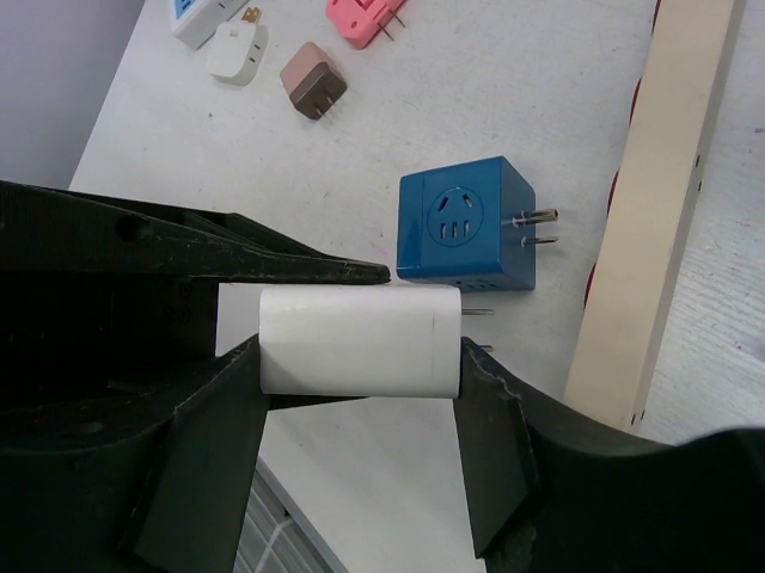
the beige power strip is the destination; in depth from the camera, the white plug-in charger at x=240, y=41 goes closer
Since the white plug-in charger won't move, the beige power strip must go to the left in the image to meet it.
